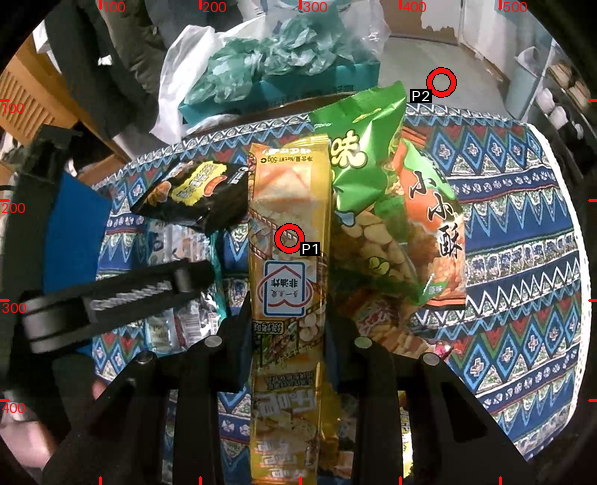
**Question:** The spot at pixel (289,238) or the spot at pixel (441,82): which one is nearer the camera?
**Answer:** spot at pixel (289,238)

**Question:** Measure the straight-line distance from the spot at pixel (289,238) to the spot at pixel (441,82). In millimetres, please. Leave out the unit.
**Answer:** 1161

